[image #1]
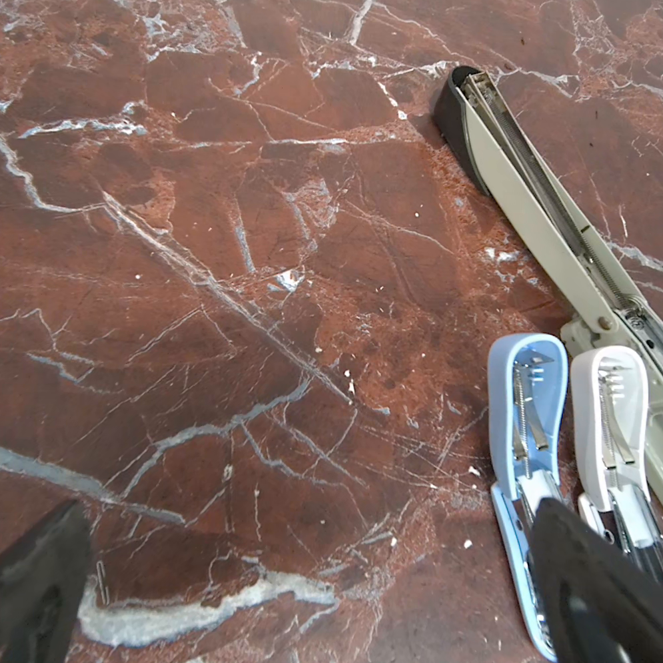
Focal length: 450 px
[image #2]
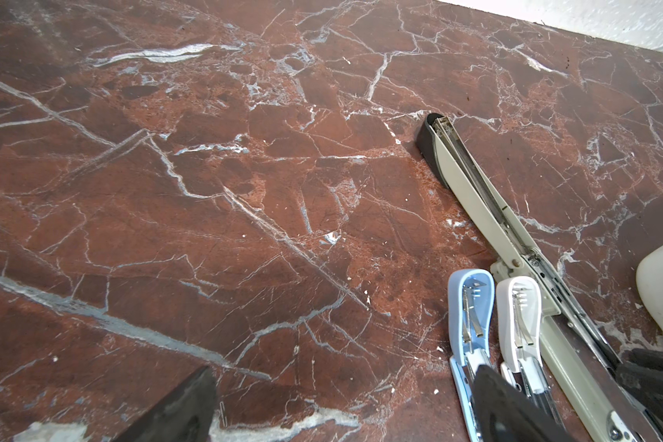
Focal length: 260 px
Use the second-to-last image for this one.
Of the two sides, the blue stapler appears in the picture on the right.
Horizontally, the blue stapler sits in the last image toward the right.
